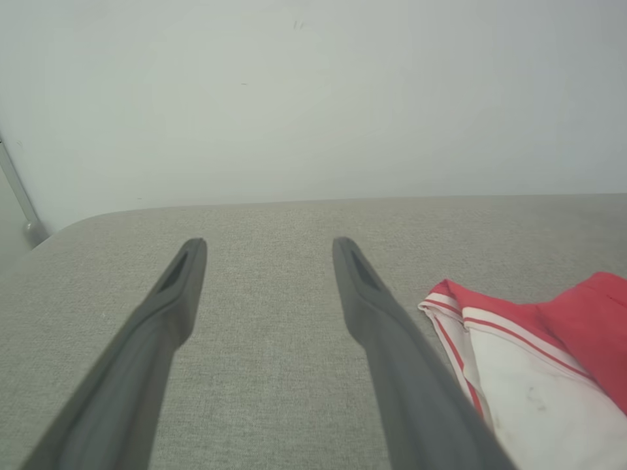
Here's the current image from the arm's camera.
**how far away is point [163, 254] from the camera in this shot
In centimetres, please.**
36.4 cm

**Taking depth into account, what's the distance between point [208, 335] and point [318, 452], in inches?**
4.7 in

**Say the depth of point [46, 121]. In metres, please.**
0.606 m

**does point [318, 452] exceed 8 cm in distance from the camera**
yes

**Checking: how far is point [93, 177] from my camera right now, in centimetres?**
67.7 cm

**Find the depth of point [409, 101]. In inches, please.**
24.2 in

